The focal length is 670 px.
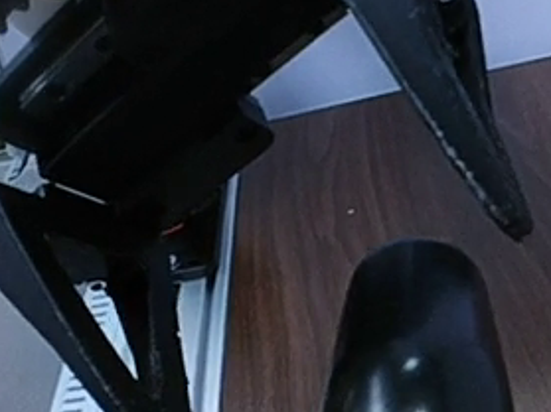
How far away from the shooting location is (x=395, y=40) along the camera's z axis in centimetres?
11.1

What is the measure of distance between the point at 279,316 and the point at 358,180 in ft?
0.562

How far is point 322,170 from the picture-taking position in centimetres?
62.3

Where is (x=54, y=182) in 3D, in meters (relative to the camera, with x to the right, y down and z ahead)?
(-0.063, -0.005, 0.183)

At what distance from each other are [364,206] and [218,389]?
0.207 metres

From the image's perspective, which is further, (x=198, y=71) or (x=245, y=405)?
(x=245, y=405)

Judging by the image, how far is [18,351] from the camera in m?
0.516

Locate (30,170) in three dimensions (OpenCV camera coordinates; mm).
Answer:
(-301, -35, 787)

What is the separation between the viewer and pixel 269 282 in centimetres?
51.1

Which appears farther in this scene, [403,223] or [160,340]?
[403,223]

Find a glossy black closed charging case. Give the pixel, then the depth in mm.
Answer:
(415, 395), 71 mm

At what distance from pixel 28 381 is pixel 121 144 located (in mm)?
372

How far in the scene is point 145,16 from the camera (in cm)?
14.2

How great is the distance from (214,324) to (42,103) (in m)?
0.344

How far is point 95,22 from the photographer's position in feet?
0.506

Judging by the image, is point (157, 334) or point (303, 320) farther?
point (303, 320)

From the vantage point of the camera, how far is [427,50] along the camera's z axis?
11.0cm

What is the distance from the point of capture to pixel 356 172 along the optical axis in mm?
603
